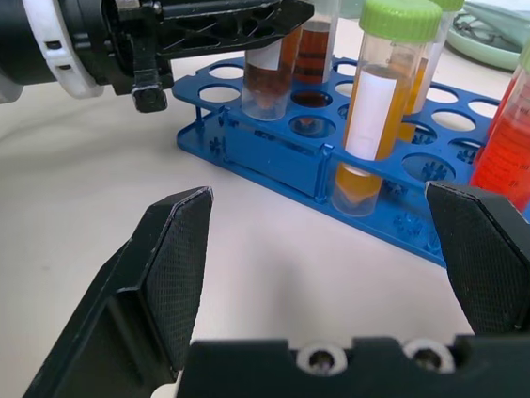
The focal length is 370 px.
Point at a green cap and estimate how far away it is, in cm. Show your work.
Location: (401, 18)
Edge pixels: (362, 8), (437, 27)
Span in pixels = √((437 − 362)² + (27 − 8)²) = 77 px
Physical span ≈ 3.1 cm
Distance from the camera = focal length × physical span ÷ span in pixels = 370 × 3.1 ÷ 77 = 14.9 cm
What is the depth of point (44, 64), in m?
0.14
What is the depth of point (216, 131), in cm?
26.4
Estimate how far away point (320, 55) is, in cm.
24.5
